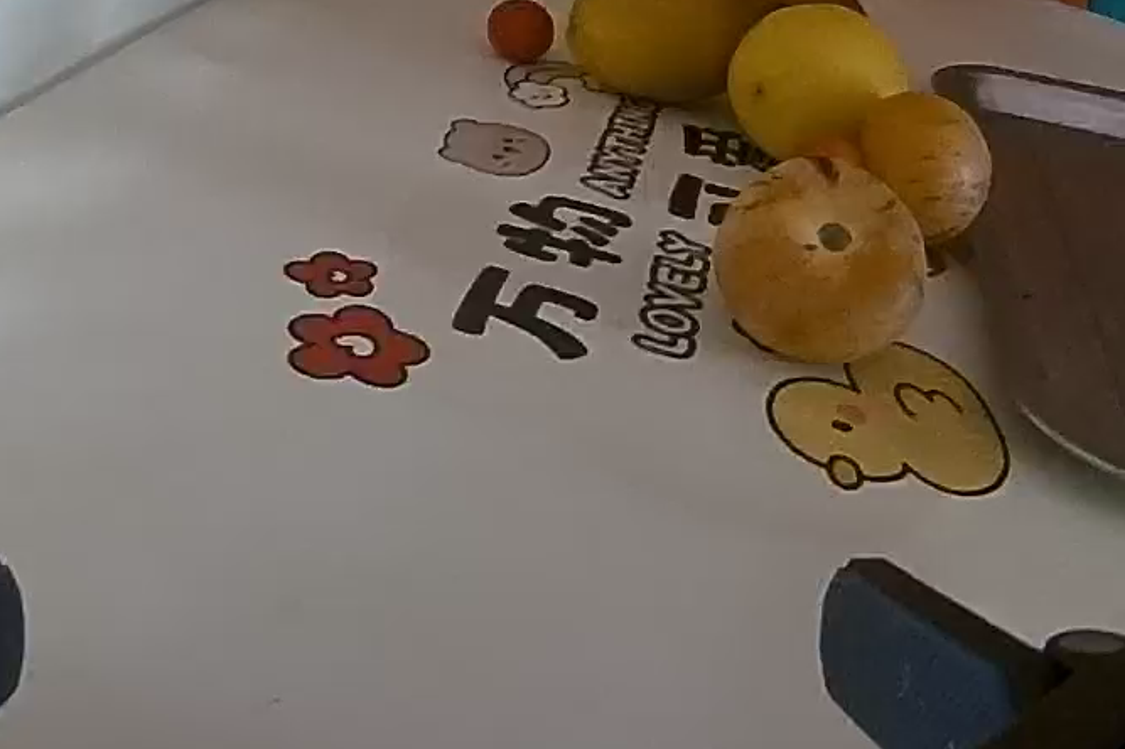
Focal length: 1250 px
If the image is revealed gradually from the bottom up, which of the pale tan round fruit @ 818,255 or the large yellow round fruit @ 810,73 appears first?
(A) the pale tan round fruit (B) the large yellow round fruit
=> A
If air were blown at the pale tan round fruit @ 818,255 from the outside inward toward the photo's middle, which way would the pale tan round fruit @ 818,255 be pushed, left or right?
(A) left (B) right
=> A
